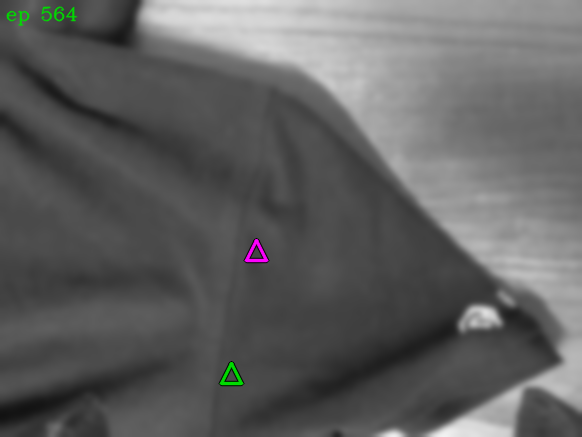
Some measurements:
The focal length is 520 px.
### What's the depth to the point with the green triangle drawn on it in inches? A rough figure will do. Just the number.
10

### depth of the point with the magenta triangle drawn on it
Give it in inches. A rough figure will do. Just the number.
10

